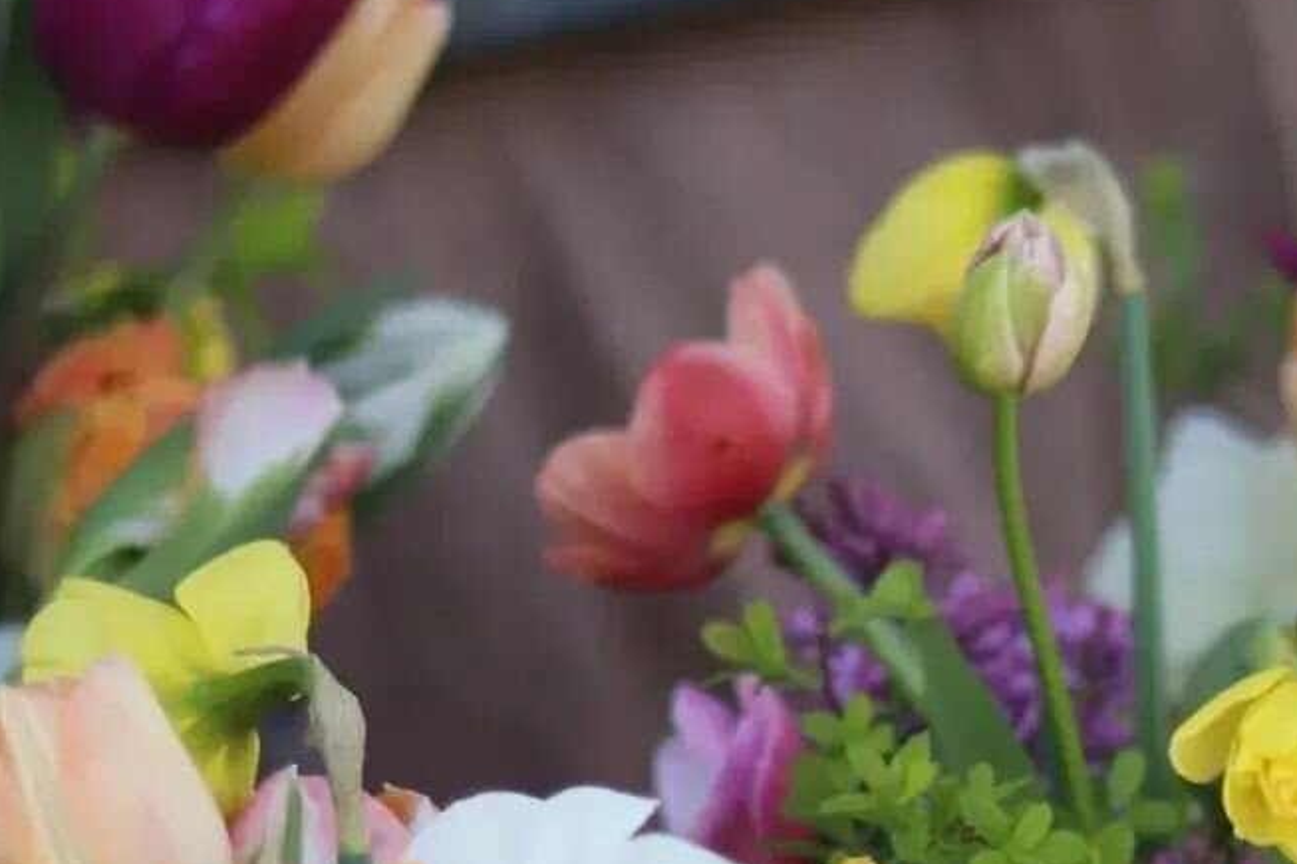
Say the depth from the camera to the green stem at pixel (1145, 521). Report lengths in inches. 40.9 in
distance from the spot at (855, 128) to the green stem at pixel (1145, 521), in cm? 50.3 cm
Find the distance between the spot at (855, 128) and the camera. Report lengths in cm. 153.0 cm
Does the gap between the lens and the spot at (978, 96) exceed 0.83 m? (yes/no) Yes
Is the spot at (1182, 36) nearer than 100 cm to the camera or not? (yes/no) No
